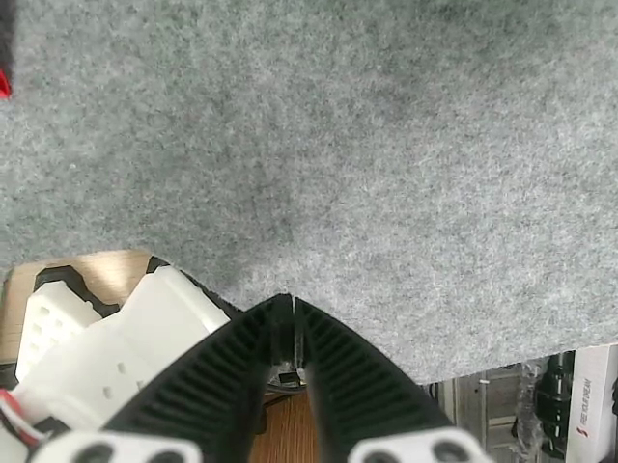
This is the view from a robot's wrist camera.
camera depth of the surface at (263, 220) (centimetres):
20.1
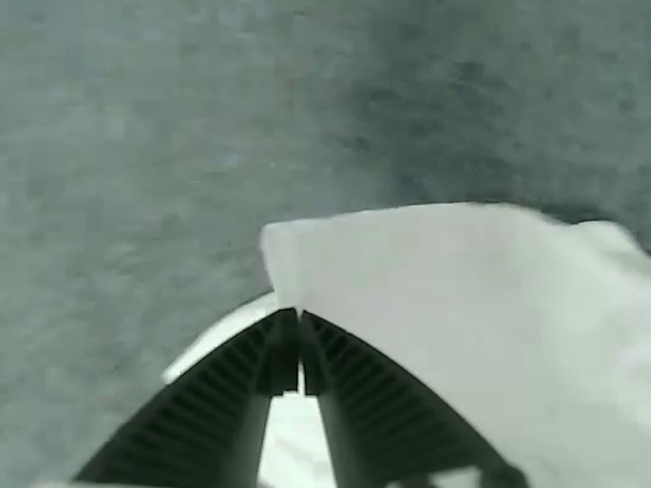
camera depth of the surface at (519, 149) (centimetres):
22.9
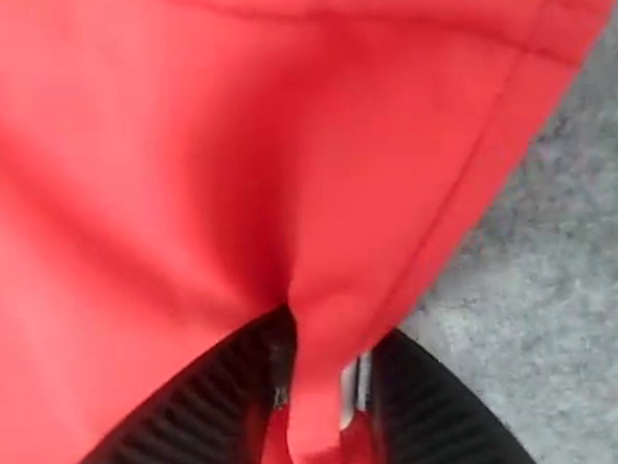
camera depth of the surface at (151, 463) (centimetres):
9.0
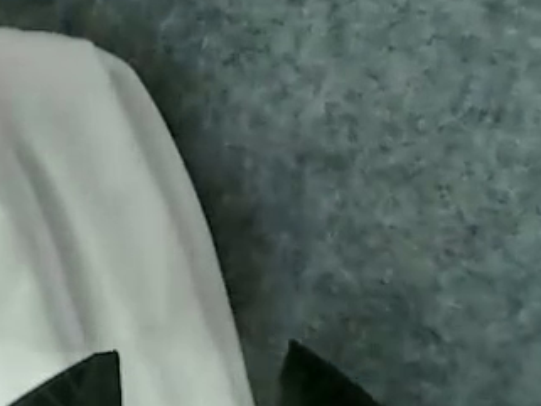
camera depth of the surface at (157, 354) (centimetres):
13.4
